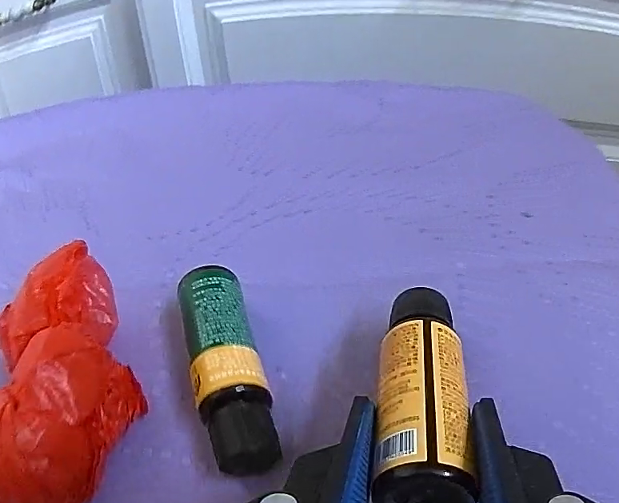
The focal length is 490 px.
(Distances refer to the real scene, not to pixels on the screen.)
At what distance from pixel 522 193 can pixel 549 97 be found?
1.105ft

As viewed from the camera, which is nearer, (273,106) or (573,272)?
(573,272)

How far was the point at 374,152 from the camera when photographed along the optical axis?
0.823 feet

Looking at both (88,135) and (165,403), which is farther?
(88,135)

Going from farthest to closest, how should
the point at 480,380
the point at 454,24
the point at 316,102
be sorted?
the point at 454,24, the point at 316,102, the point at 480,380

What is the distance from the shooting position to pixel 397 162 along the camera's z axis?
0.795 feet

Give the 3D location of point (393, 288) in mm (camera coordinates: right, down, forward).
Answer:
(31, 14, 180)

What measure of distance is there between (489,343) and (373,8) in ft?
1.31

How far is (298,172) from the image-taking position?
0.24 metres

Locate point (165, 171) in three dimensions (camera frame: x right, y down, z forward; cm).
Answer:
(-8.1, -4.4, 26.3)

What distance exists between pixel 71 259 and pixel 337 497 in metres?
0.12

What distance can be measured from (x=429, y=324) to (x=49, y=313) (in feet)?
0.38

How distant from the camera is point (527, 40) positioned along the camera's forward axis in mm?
438

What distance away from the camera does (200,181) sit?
251mm

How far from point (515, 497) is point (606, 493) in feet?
0.21

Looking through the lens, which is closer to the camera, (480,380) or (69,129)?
(480,380)

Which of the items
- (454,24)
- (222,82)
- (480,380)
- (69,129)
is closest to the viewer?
(480,380)

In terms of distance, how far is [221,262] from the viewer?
20.3 cm

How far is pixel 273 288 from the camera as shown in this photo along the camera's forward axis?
0.618ft

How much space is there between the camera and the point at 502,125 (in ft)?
0.88

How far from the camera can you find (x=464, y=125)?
266mm

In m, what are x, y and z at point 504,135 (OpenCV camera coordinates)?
(0.107, -0.068, 0.259)

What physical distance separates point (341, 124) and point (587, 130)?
0.38m
